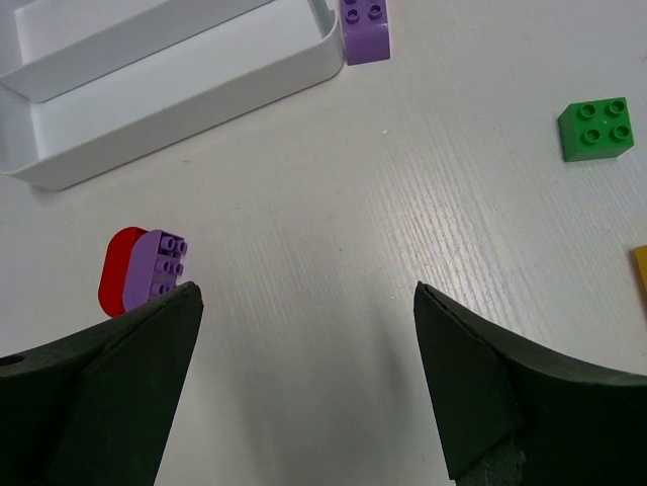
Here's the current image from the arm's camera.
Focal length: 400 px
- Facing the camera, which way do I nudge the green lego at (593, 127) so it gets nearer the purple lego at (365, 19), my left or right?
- Right
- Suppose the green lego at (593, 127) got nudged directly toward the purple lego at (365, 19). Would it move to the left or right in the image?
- Left
